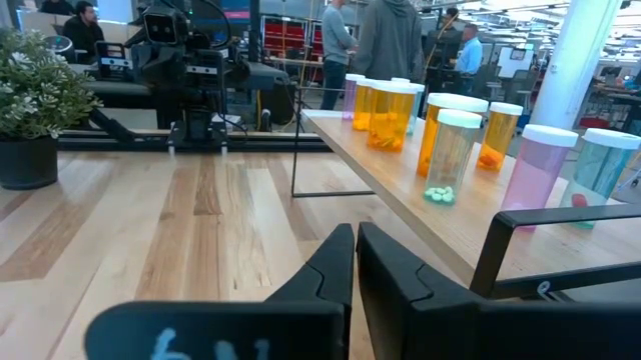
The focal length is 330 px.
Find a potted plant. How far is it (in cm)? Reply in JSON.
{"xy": [47, 101], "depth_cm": 42.1}
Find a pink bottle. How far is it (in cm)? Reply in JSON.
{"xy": [548, 143], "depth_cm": 18.2}
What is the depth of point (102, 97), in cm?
96.7
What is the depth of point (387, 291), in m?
0.069
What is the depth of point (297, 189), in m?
0.580
